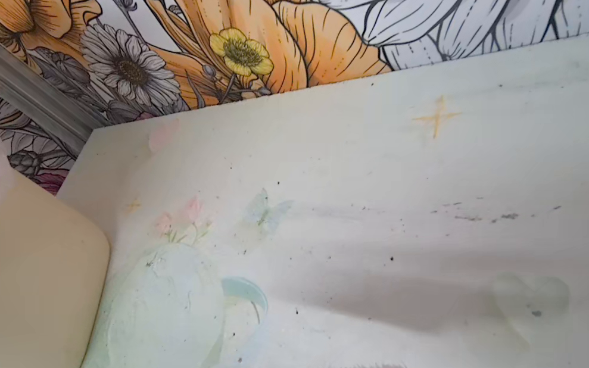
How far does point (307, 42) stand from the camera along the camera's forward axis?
0.365 meters

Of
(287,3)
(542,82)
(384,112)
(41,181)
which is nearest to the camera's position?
(542,82)

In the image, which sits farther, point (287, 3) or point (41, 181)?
point (41, 181)

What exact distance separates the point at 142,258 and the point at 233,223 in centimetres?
11.0

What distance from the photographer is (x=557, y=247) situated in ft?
0.668

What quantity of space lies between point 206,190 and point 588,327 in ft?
1.008

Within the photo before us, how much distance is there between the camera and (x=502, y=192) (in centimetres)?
23.5

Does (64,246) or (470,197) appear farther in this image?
(64,246)

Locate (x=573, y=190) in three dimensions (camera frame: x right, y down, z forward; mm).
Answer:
(150, 4, 215)

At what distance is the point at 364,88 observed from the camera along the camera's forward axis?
1.127ft

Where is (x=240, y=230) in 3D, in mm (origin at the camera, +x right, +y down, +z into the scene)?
(-45, 38, 332)

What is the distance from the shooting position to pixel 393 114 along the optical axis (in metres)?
0.310

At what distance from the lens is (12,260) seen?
0.311 metres

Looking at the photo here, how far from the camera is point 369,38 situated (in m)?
0.340

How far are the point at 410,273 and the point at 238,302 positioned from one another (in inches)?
5.09

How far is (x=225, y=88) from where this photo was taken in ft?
1.516

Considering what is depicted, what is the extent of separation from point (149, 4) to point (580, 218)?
38.1 cm

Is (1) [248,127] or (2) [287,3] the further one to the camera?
(1) [248,127]

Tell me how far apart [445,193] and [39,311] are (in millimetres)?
327

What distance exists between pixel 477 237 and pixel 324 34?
0.209 metres

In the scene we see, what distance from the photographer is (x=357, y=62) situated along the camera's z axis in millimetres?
365

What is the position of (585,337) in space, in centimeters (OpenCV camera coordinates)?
(13.3, 6.6, 17.8)

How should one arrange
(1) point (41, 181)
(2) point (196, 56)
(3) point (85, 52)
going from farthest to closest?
1. (1) point (41, 181)
2. (3) point (85, 52)
3. (2) point (196, 56)
